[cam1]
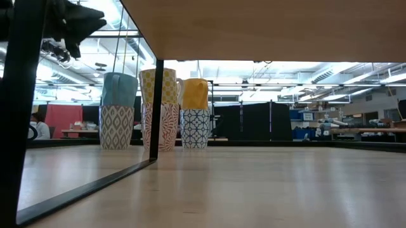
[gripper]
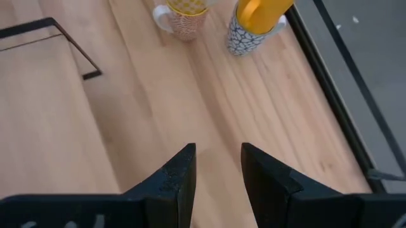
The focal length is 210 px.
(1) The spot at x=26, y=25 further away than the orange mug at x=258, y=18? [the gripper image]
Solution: No
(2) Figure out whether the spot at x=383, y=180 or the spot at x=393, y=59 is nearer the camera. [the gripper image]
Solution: The spot at x=383, y=180
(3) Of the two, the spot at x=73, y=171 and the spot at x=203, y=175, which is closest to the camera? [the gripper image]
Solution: The spot at x=73, y=171
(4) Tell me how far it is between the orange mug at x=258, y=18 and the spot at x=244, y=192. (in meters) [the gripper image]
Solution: 0.330 m
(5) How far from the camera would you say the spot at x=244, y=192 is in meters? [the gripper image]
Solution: 0.427 m
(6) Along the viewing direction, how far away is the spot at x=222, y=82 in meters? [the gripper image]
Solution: 0.462 m
